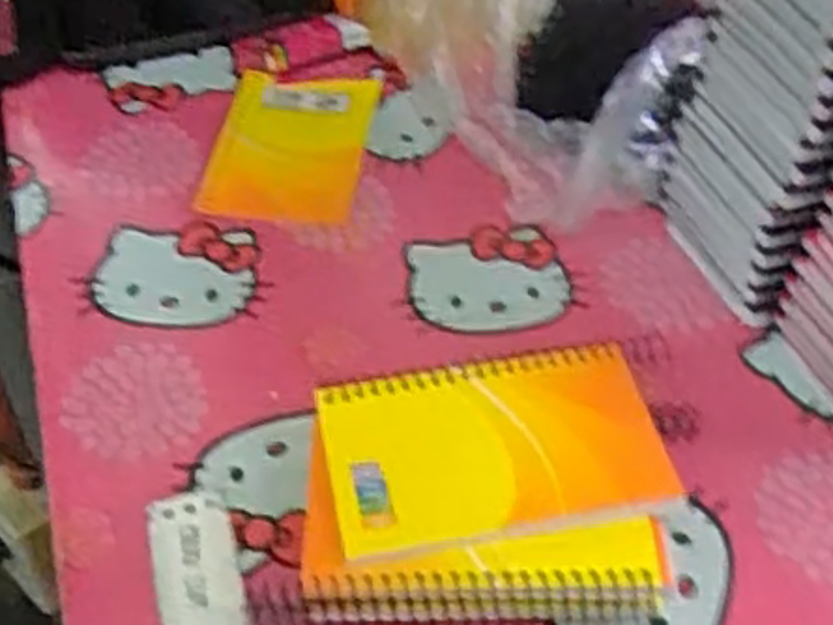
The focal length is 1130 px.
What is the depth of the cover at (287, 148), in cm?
63.0
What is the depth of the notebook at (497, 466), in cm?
44.8
